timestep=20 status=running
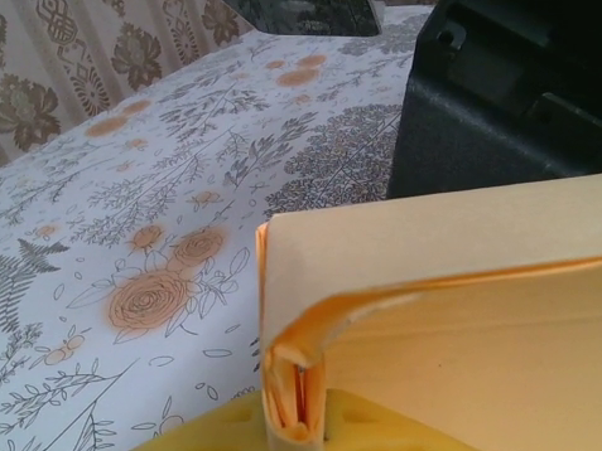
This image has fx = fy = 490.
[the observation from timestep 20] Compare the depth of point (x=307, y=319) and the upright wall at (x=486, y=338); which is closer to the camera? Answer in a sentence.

Between point (x=307, y=319) and the upright wall at (x=486, y=338), the one more in the foreground is point (x=307, y=319).

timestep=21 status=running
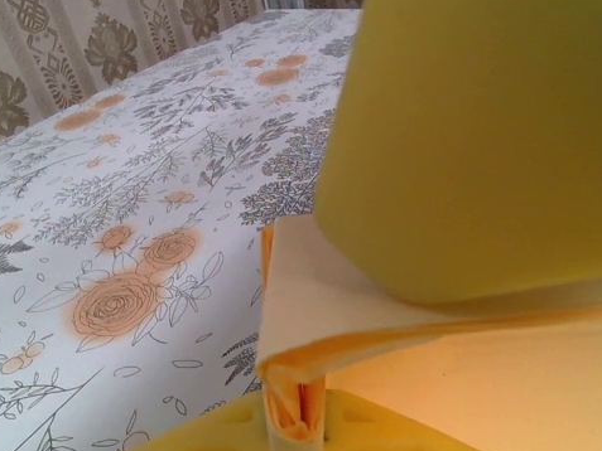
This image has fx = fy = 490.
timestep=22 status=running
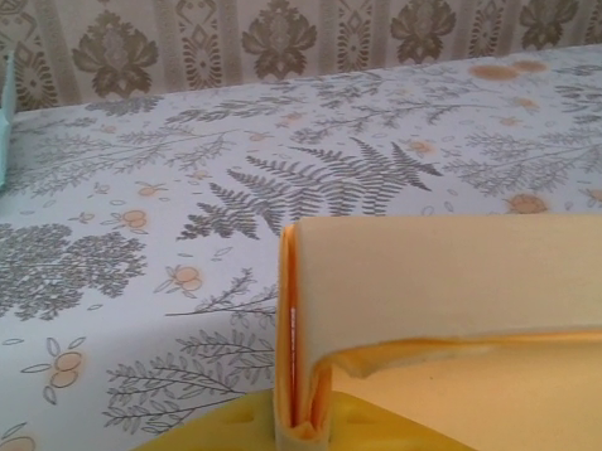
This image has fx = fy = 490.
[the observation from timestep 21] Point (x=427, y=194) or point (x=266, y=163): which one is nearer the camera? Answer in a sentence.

Between point (x=427, y=194) and point (x=266, y=163), the one closer to the camera is point (x=427, y=194).

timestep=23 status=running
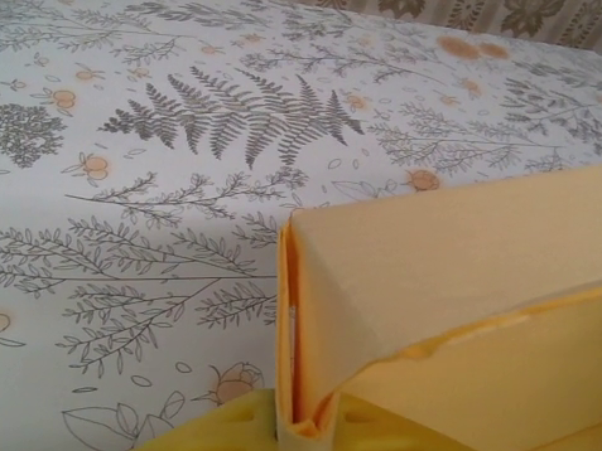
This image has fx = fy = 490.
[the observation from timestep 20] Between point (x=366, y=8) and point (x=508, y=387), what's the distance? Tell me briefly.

Straight-line distance, point (x=366, y=8) to point (x=508, y=387): 99 millimeters.

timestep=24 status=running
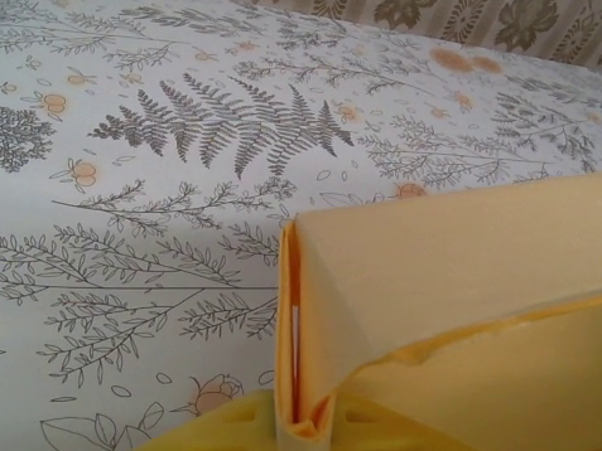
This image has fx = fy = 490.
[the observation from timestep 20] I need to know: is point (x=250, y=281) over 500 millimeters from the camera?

no

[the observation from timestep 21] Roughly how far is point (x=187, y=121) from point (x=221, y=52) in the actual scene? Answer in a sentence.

The vector from point (x=187, y=121) to point (x=221, y=52) has a length of 179 millimeters.

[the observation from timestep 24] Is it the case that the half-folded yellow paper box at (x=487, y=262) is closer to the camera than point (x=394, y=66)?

yes

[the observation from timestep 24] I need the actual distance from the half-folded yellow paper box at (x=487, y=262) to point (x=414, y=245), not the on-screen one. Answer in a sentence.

A string stretched from the half-folded yellow paper box at (x=487, y=262) to point (x=414, y=245) would measure 10 millimeters.

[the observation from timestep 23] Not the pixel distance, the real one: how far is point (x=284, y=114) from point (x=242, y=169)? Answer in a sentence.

A string stretched from point (x=284, y=114) to point (x=242, y=169) would measure 63 millimeters.

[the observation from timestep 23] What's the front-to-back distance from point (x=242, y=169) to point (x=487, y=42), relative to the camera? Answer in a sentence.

From the camera, point (x=487, y=42) is more distant than point (x=242, y=169) by 207 millimeters.

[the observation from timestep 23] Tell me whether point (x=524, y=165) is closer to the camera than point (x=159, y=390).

no

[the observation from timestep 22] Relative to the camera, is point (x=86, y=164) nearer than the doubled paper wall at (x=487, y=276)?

no

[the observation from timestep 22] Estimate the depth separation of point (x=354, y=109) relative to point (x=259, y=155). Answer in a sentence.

The depth gap between point (x=259, y=155) and the farther point (x=354, y=109) is 57 millimeters.

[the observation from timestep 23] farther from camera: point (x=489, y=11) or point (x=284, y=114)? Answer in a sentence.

As for point (x=489, y=11) and point (x=284, y=114), the farther away is point (x=489, y=11).

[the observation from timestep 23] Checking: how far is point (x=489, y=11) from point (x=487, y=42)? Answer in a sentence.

Measured point to point, point (x=489, y=11) and point (x=487, y=42) are 63 millimeters apart.

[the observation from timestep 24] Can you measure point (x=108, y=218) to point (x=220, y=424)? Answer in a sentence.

The distance of point (x=108, y=218) from point (x=220, y=424) is about 171 millimeters.

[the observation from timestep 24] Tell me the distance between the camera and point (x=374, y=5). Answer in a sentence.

Point (x=374, y=5) appears at a camera distance of 481 millimeters.

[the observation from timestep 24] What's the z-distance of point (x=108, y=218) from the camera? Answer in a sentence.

In camera coordinates, point (x=108, y=218) has a depth of 225 millimeters.

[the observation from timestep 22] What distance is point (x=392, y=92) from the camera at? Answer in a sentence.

Measured from the camera, point (x=392, y=92) is 399 millimeters away.

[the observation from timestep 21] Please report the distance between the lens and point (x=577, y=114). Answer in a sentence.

The camera's distance to point (x=577, y=114) comes out to 29 millimeters.

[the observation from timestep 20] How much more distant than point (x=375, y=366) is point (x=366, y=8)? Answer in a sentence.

Measured from the camera, point (x=366, y=8) sits behind point (x=375, y=366) by 35 millimeters.

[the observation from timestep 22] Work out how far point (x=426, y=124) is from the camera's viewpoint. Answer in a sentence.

The camera sees point (x=426, y=124) at a depth of 350 millimeters.

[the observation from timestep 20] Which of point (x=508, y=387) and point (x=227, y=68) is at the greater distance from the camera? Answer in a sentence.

In terms of distance to the camera, between point (x=508, y=387) and point (x=227, y=68) the larger belongs to point (x=227, y=68).

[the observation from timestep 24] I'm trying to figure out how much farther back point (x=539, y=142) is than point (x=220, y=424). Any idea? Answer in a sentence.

The camera's distance to point (x=539, y=142) is greater than its distance to point (x=220, y=424) by 311 millimeters.

